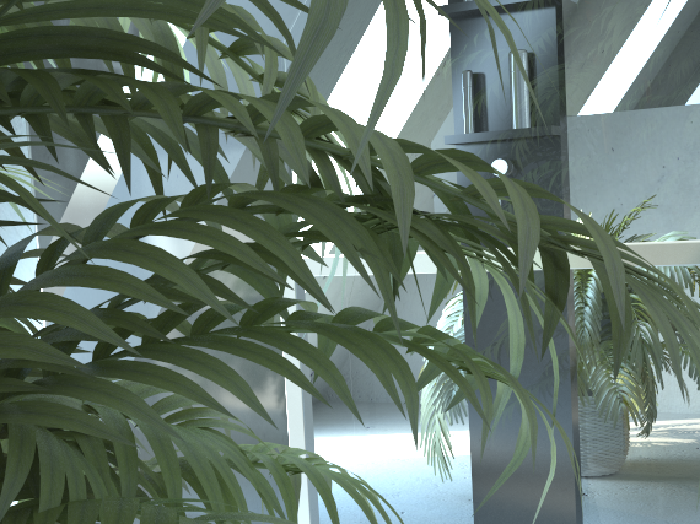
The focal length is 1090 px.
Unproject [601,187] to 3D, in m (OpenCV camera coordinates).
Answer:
(0.35, -0.10, 1.55)

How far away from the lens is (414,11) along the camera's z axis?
64.8 inches

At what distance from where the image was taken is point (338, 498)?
69.5 inches

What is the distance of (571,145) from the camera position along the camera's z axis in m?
1.56

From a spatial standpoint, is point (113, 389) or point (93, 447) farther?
point (93, 447)

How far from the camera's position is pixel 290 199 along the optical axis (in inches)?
20.0

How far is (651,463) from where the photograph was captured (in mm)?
1544

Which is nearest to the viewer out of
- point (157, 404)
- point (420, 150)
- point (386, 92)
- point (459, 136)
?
point (386, 92)

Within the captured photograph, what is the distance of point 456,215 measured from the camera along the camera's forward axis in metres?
0.54

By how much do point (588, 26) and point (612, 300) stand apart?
1037 mm

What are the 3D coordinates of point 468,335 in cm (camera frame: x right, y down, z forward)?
(18, 11, 165)

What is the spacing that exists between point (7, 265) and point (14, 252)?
0.01 metres

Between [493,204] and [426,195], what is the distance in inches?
47.5

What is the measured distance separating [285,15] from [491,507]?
2.72 feet

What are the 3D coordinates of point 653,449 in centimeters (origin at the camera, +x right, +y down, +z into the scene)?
(42, 26, 154)

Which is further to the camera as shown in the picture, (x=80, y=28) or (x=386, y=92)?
(x=80, y=28)

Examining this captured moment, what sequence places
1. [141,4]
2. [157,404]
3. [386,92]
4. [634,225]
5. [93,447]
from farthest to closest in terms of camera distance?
[634,225], [157,404], [93,447], [141,4], [386,92]

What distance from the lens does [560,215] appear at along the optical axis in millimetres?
1574

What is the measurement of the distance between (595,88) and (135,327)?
117 centimetres

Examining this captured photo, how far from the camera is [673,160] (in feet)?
4.93

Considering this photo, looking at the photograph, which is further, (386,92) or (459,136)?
(459,136)

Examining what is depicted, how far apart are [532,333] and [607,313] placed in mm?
1047

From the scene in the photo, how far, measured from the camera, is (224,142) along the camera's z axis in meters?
1.81
